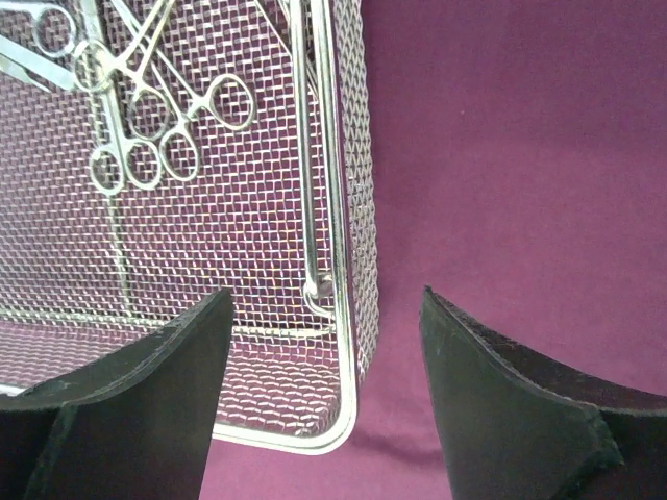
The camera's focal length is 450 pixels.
Operator: Tell me: the spot at pixel (x=387, y=109) or the spot at pixel (x=18, y=232), which is nearer the camera? Answer in a sentence.
Robot: The spot at pixel (x=387, y=109) is closer.
Operator: Distance from camera to the spot at pixel (x=249, y=303): does it exceed 30 cm?
Robot: no
Operator: What's the depth of the spot at pixel (x=38, y=20) in this frame? Answer in a sentence.
Robot: That's 25.3 cm.
Operator: Say whether the spot at pixel (x=287, y=177) sits closer to the lens than the spot at pixel (x=54, y=381) does.
Robot: no
Operator: So how far away from us is the spot at pixel (x=184, y=233) in this picture? Tell me briefly.
Robot: Looks like 25.4 cm.
